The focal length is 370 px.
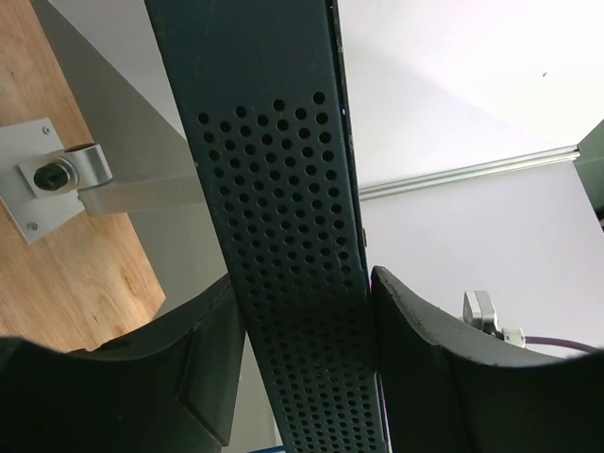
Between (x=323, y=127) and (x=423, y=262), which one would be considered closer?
(x=323, y=127)

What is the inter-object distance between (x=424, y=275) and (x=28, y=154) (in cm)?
89.6

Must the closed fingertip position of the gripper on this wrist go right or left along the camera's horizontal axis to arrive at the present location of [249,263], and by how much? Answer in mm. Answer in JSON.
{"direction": "left", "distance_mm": 18}

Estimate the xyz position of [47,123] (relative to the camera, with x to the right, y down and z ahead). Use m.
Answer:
(-0.267, -0.107, 0.376)

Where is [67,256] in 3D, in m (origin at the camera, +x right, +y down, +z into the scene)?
(-0.243, 0.029, 0.370)

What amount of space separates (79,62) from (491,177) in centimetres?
100.0

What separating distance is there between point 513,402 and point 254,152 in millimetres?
78

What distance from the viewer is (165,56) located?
0.277ft

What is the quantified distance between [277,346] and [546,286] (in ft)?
3.385

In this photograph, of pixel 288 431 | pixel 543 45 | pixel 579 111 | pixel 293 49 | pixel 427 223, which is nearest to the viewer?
pixel 293 49

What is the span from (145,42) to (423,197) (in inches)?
31.64

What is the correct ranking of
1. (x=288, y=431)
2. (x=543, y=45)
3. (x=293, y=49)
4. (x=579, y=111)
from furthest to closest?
1. (x=579, y=111)
2. (x=543, y=45)
3. (x=288, y=431)
4. (x=293, y=49)

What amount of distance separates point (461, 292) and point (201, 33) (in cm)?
100.8

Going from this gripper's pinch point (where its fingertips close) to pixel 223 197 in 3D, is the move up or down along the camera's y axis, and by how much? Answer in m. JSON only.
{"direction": "up", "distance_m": 0.027}

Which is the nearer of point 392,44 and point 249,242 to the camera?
point 249,242

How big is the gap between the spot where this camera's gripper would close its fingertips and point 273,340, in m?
0.035

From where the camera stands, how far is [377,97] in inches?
27.23

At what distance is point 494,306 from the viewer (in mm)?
946

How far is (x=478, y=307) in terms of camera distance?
14.84 inches

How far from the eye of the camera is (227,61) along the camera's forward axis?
3.31 inches

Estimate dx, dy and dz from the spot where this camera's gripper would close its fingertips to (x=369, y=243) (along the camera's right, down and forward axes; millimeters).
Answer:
(177, 26, 903)

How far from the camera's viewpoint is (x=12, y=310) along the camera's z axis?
30.4cm

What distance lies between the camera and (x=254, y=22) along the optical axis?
8.0 cm

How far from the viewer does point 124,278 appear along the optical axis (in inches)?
17.71

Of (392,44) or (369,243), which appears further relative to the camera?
(369,243)

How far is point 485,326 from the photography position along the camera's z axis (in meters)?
0.373

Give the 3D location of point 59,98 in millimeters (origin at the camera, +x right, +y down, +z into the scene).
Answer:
(-272, -141, 401)
